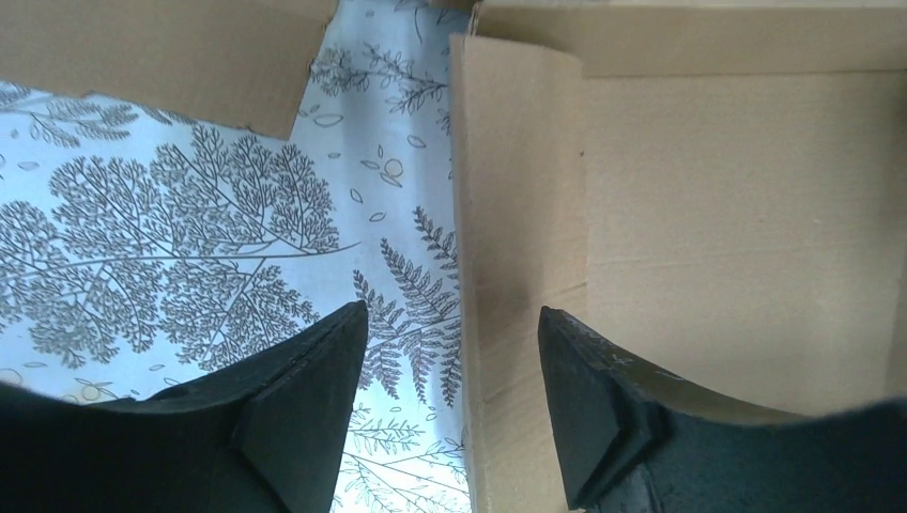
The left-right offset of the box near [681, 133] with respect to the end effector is 4.1 inches to the right.
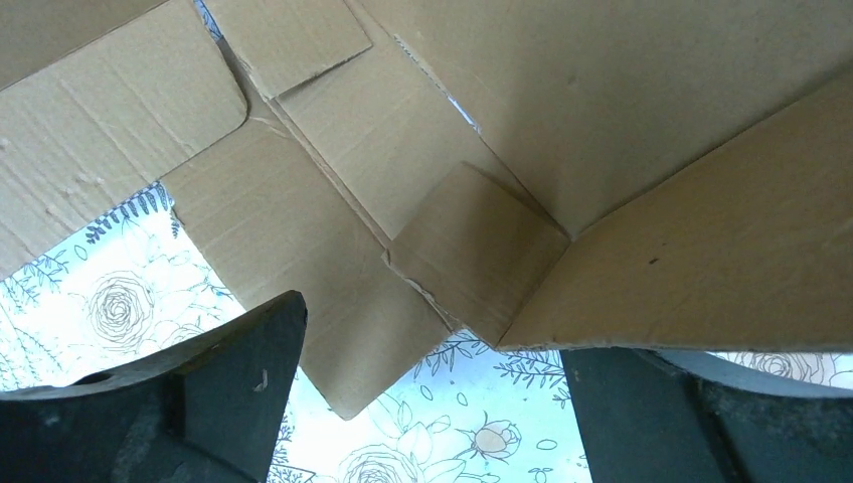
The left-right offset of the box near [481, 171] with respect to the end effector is 0.8 inches to the right.
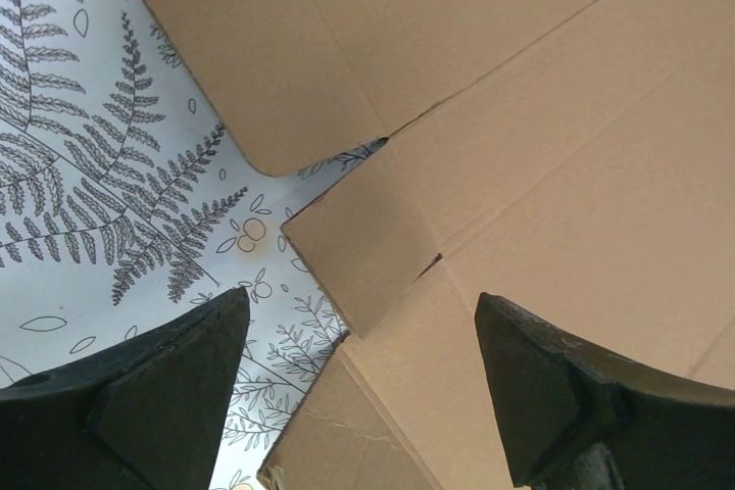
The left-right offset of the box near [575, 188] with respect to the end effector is 4.3 inches to the right.
